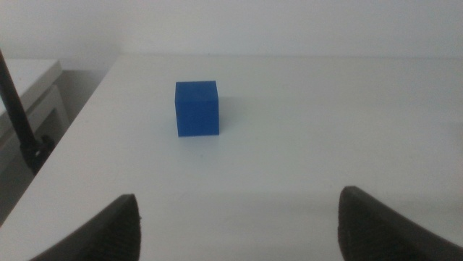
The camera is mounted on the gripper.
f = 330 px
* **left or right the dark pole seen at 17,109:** Left
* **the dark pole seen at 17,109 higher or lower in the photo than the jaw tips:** Higher
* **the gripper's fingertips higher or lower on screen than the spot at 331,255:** Higher
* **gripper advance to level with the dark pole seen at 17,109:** 0.314 metres
